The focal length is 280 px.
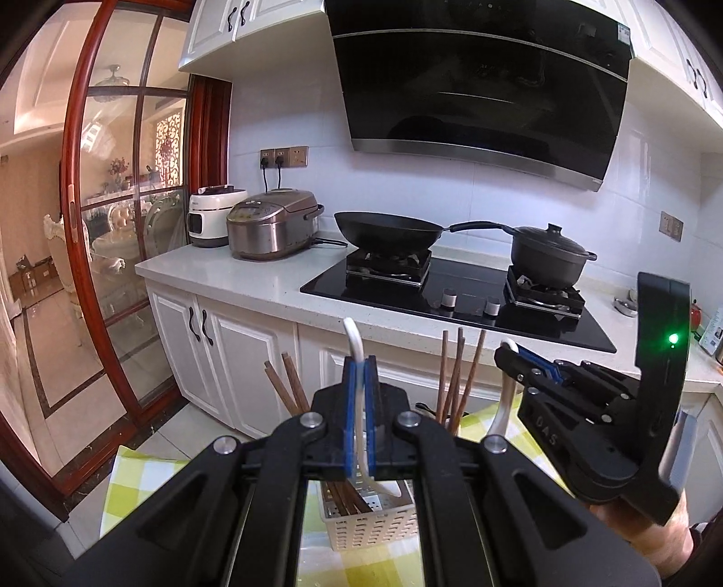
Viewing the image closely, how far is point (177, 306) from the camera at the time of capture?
819 mm

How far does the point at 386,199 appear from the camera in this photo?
40.14 inches

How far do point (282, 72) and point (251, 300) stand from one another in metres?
1.079

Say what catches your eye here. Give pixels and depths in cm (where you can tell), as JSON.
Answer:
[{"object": "white spoon", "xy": [354, 347]}, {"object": "yellow-green checked cloth", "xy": [135, 474]}, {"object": "white slotted basket", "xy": [362, 524], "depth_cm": 17.7}]

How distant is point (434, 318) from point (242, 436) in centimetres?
103.5

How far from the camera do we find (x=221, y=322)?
0.753 metres

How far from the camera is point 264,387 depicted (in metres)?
0.803

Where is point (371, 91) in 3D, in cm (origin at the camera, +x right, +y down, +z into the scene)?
(3.5, -64.0, 69.6)

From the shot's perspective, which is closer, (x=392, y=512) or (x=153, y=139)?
(x=392, y=512)

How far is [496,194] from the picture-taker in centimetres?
87.1

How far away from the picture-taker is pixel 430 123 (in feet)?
2.396

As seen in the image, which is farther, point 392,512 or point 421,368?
point 421,368

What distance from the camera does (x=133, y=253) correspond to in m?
0.938

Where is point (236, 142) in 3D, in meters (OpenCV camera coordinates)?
(-0.619, -0.777, 1.137)

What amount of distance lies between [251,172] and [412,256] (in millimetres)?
935

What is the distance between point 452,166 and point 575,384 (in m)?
0.931

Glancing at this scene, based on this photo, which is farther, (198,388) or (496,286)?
(198,388)

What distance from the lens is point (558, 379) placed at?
0.151m
